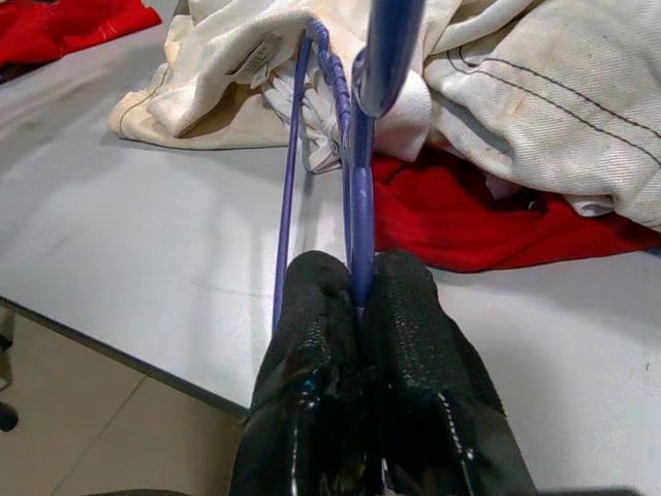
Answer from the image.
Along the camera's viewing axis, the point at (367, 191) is 8.7 cm out.
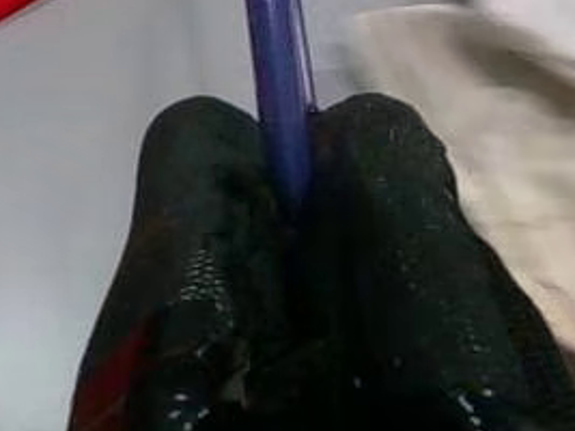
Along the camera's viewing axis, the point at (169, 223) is 7.3 cm out.
